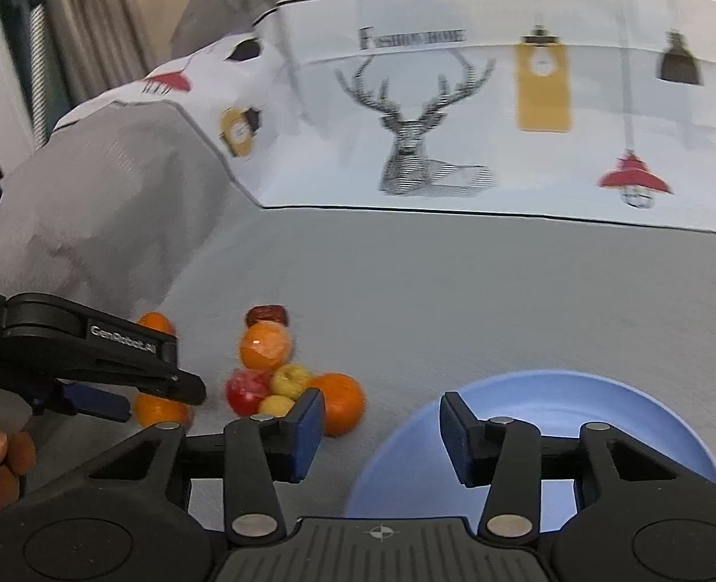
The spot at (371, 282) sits 35.8 centimetres from the camera.
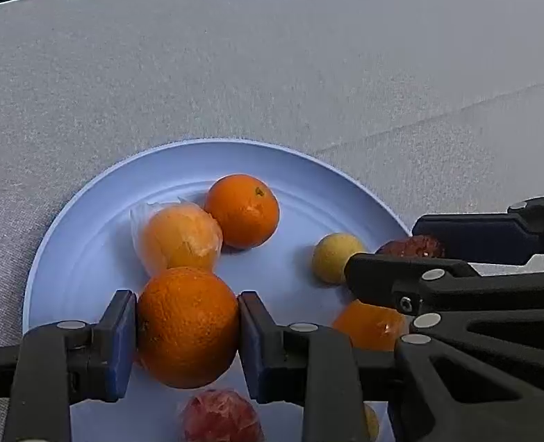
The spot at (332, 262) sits 26.1 centimetres from the camera.
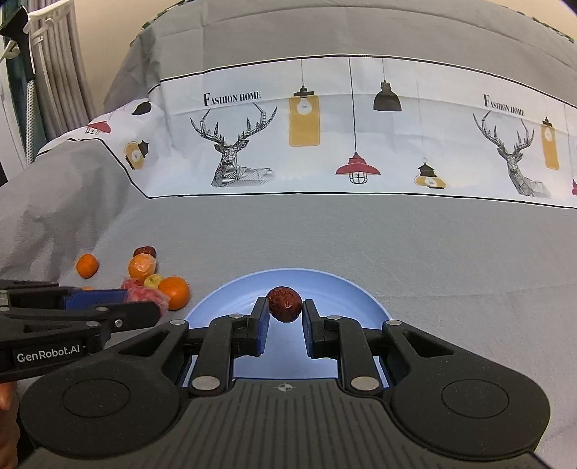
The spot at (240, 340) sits 9.5 centimetres from the camera.
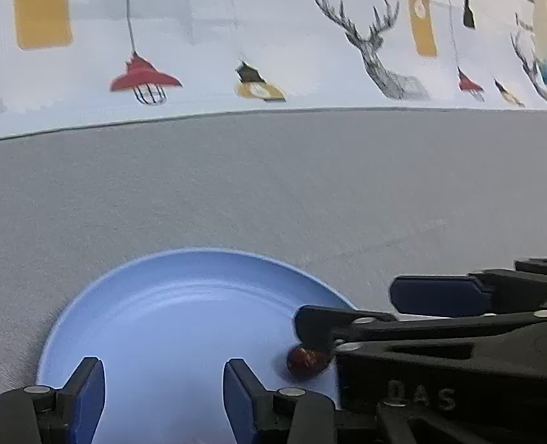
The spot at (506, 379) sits 10.1 centimetres from the camera.
